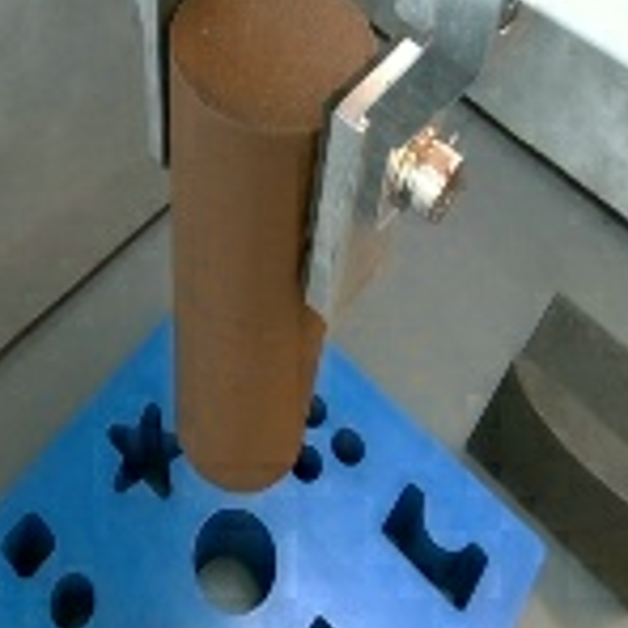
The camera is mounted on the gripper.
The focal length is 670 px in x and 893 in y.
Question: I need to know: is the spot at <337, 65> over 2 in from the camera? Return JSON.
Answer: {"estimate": true}

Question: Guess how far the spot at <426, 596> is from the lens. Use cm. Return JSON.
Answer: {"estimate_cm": 34.6}

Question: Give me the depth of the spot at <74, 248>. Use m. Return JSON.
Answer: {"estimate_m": 0.466}

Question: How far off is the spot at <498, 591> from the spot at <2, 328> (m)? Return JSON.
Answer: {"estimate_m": 0.332}

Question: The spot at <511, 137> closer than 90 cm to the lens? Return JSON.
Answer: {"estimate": true}

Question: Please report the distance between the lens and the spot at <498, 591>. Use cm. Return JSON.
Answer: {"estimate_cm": 35.4}

